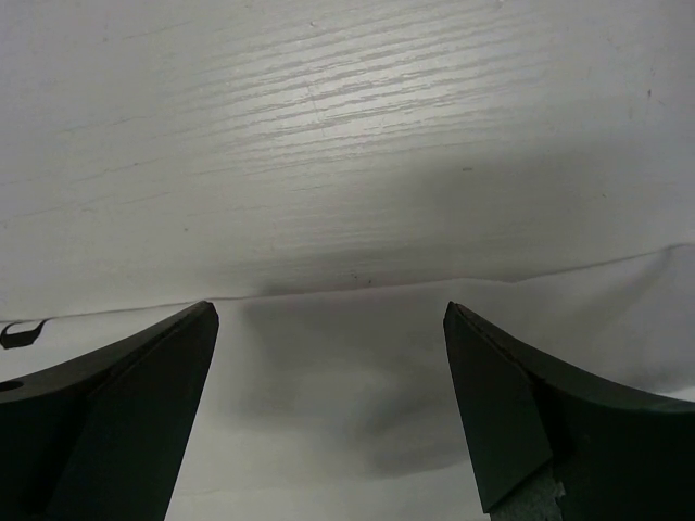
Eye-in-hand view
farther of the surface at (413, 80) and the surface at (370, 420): surface at (370, 420)
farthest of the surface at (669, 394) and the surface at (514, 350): surface at (669, 394)
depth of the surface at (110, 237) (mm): 181
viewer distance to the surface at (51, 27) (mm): 161
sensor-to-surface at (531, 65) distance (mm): 141
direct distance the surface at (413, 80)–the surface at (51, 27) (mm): 139
